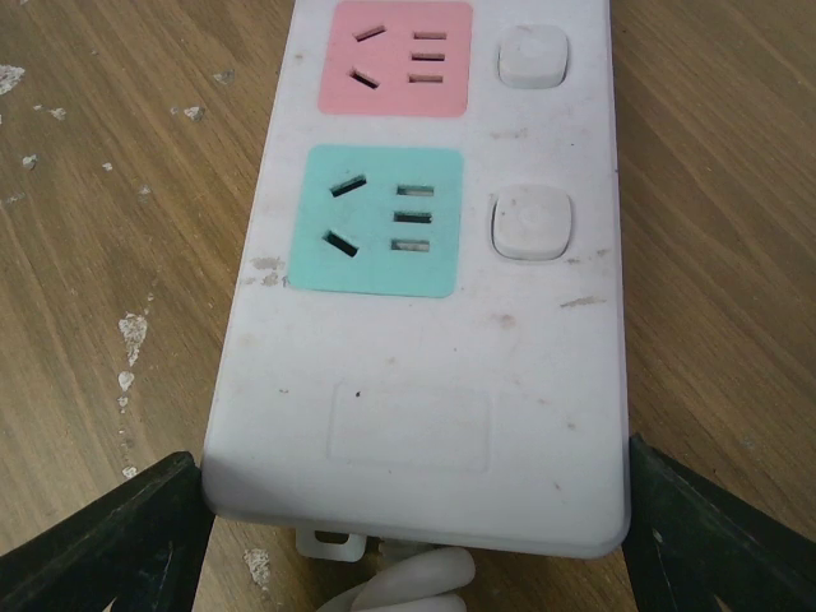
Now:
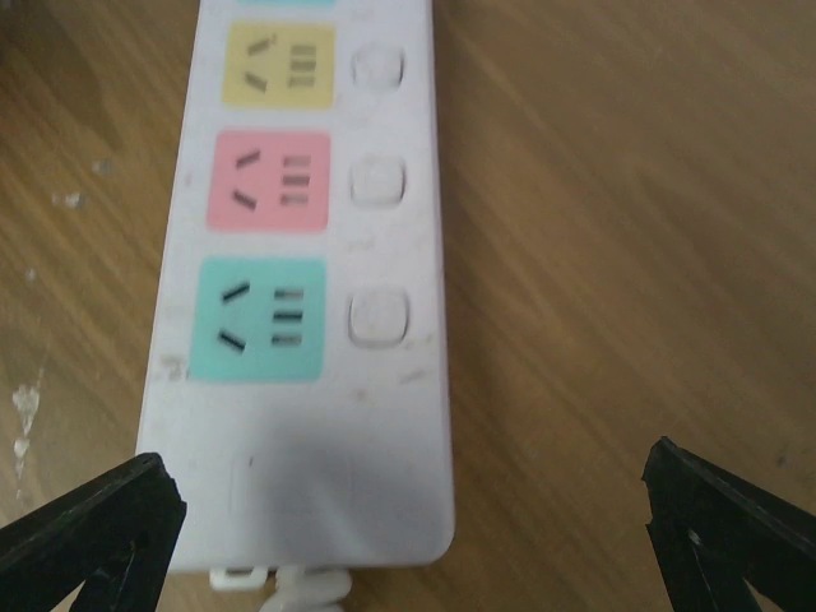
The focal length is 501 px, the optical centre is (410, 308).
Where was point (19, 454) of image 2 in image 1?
[123, 388]
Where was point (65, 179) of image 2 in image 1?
[185, 89]
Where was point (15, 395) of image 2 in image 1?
[122, 322]
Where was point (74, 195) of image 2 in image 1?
[194, 107]
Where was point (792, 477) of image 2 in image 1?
out of view
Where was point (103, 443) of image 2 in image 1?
[214, 383]
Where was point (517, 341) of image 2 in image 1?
[725, 296]
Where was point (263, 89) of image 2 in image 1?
out of view
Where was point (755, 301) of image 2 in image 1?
out of view
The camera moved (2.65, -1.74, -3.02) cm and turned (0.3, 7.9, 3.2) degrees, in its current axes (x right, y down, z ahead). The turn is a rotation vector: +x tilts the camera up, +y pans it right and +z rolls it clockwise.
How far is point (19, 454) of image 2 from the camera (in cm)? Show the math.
In image 1: (123, 388)
Lens distortion: small
Corrected for the turn = (123, 388) rotated by (-0.3, -7.9, -3.2) degrees = (28, 418)
Disparity in y = 418 - 454 = -36 px
Pixels from centre = 418 - 308 = 110 px
Depth = (focal length · move down - pixels from centre · move ahead) / disparity = (501 · (-1.74) - 110 · (-3.02)) / (-36) = (-871.74 - (-332.2)) / (-36) = -539.54 / (-36) = 15.0 cm
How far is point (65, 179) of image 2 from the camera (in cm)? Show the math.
In image 1: (185, 89)
Lens distortion: small
Corrected for the turn = (185, 89) rotated by (-0.3, -7.9, -3.2) degrees = (83, 91)
Disparity in y = 91 - 179 = -88 px
Pixels from centre = 91 - 308 = -217 px
Depth = (focal length · move down - pixels from centre · move ahead) / disparity = (501 · (-1.74) - (-217) · (-3.02)) / (-88) = (-871.74 - 655.34) / (-88) = -1527.08 / (-88) = 17.4 cm
